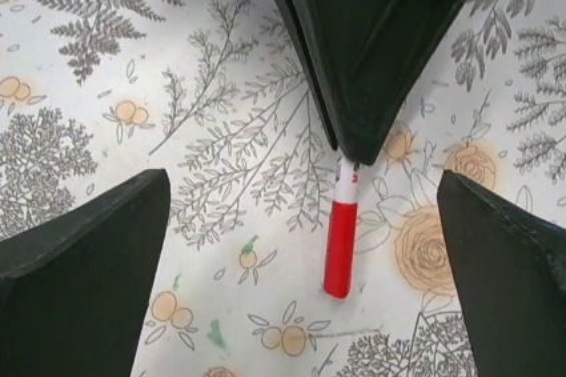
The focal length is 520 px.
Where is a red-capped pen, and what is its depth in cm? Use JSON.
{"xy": [344, 205], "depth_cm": 21.6}
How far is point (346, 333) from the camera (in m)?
0.24
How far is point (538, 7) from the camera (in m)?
0.28
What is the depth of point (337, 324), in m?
0.24
